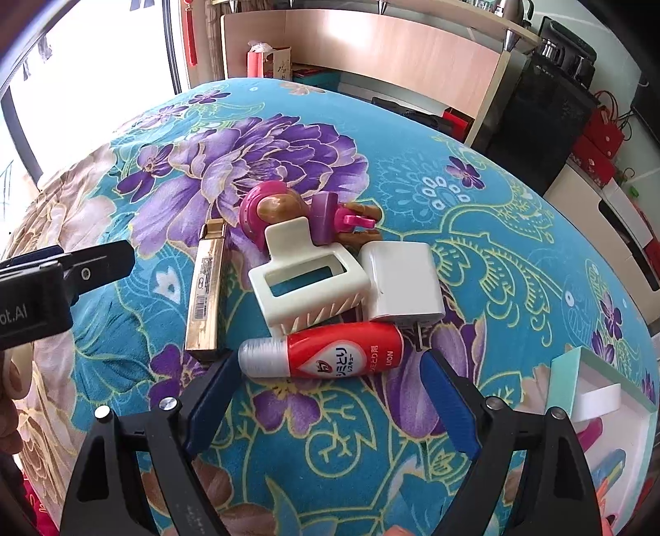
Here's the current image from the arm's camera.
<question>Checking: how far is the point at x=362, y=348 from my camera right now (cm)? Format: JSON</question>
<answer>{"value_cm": 10.8}</answer>
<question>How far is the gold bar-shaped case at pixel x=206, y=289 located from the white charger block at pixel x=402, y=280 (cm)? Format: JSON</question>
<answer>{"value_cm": 9.7}</answer>
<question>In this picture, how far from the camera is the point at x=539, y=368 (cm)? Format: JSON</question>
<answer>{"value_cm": 12.6}</answer>
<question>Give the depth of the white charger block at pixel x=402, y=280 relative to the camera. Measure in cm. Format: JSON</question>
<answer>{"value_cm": 12.3}</answer>
